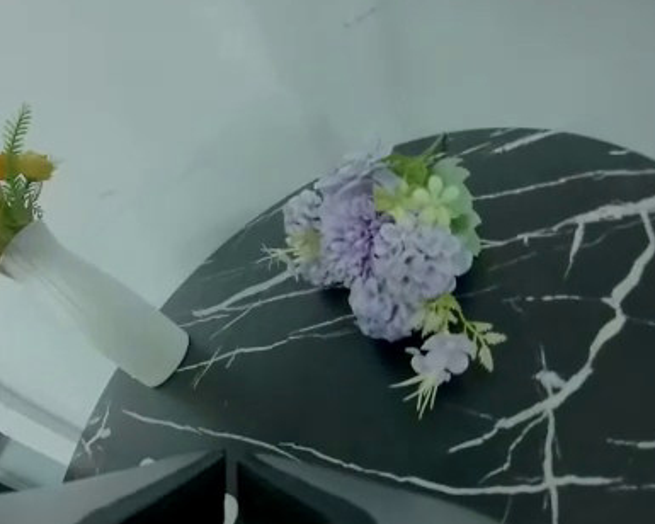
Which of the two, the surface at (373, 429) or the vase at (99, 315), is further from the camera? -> The vase at (99, 315).
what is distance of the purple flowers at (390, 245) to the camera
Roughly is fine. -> 137 millimeters.
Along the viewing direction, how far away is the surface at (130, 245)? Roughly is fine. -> 406 millimeters.
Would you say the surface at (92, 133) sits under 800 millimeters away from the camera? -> Yes.
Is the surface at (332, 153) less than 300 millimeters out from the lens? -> No.
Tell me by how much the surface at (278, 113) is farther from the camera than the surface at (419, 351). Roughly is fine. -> 385 millimeters.
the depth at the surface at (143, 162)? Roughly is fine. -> 398 millimeters.
